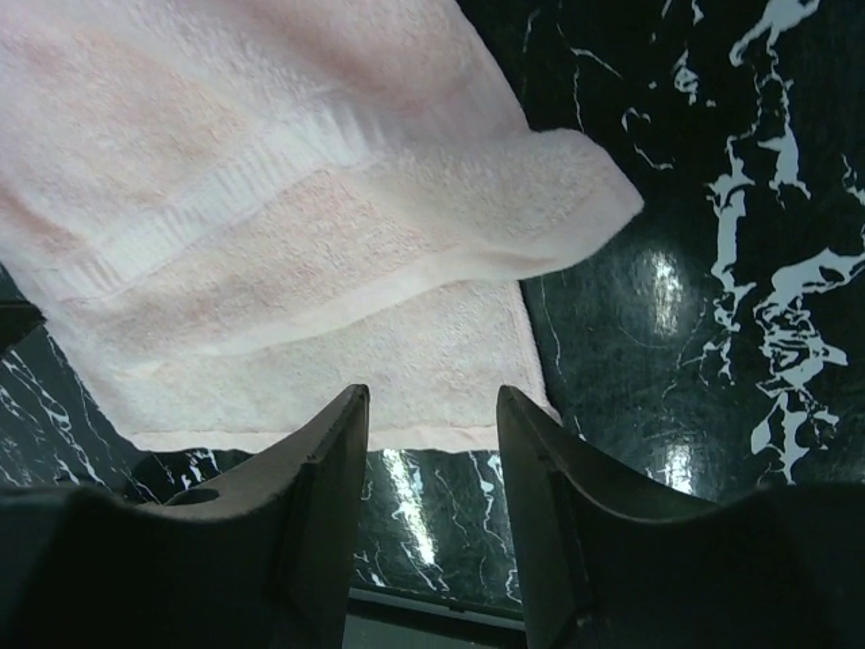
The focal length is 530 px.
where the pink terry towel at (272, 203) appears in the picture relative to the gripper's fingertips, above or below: above
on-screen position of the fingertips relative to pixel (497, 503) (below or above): above
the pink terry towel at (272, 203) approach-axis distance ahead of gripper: 10.4 cm
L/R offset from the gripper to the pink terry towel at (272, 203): left 6.8 cm
